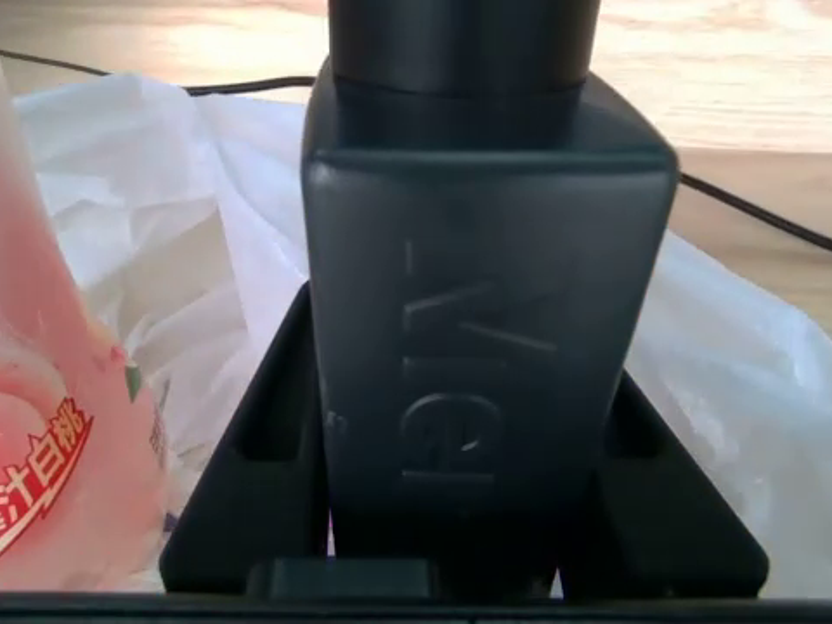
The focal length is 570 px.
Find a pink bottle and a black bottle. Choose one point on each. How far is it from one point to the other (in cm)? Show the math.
Pink bottle: pixel (0, 435), depth ≈ 11.1 cm
Black bottle: pixel (489, 172), depth ≈ 5.3 cm
Difference in the image plane ≈ 9.4 cm
Depth difference = 11.1 − 5.3 = 5.8 cm
Total distance = √(difference in the image plane² + depth difference²) = √(9.4² + 5.8²) = 11.0 cm
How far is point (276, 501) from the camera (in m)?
0.074
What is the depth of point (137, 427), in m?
0.144
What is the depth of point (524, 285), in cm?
5.9
